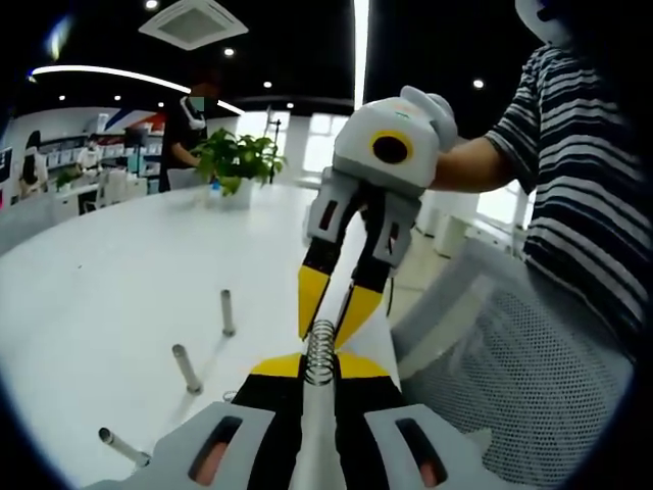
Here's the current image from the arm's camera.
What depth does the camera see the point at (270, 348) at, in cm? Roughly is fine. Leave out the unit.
22
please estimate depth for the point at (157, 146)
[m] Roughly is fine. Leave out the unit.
3.14
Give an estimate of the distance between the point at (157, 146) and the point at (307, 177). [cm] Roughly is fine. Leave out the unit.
353
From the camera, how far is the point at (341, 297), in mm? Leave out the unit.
339
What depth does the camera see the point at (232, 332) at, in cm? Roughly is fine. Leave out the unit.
22
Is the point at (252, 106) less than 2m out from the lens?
No.
